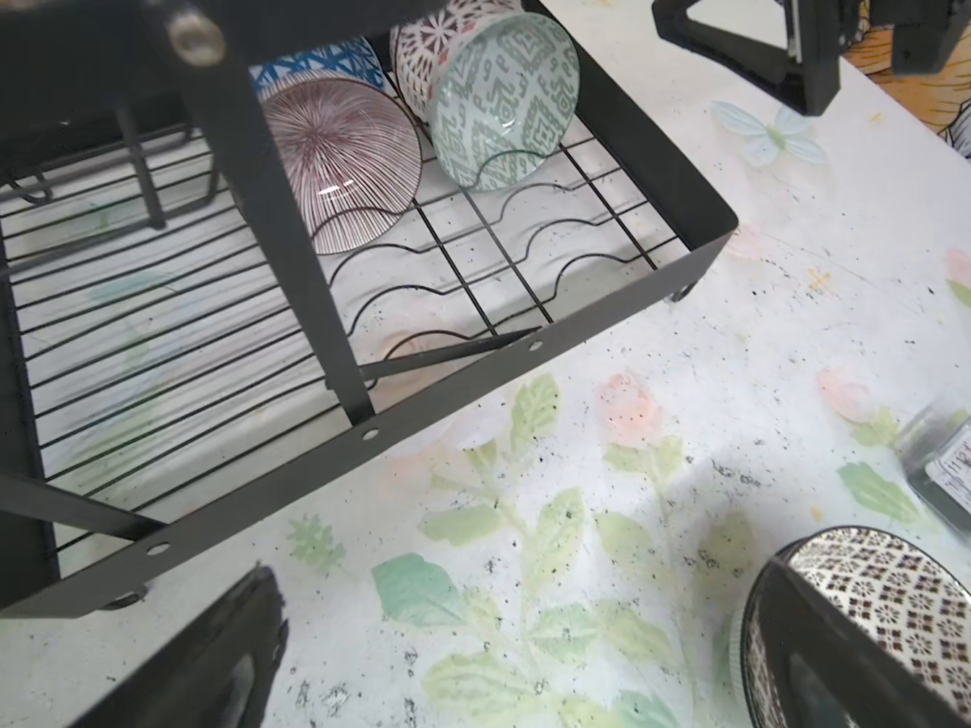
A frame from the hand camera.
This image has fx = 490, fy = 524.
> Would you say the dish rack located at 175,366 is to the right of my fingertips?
nope
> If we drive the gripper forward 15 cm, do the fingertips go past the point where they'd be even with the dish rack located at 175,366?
nope
